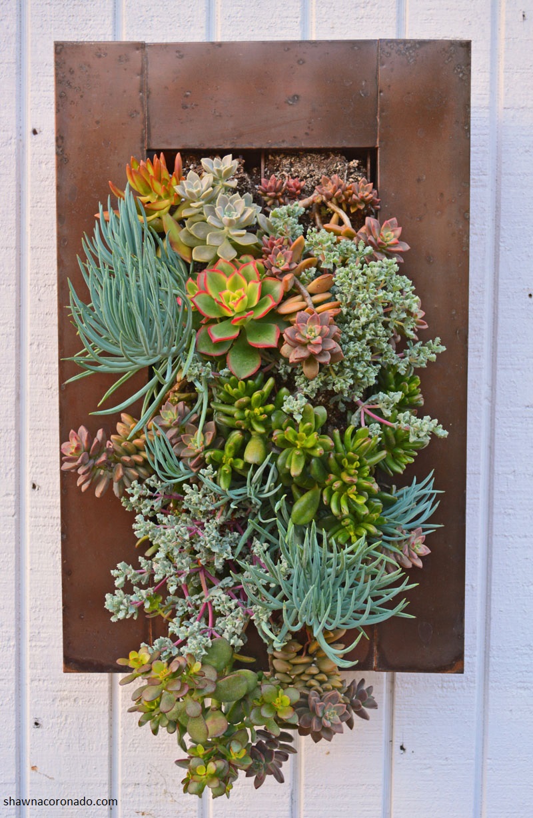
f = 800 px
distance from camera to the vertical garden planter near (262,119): 0.833m.
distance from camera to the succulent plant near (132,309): 0.732m.
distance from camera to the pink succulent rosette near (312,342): 0.722m.
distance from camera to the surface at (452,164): 0.834m.
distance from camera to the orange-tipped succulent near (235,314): 0.749m.
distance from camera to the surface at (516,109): 0.938m.
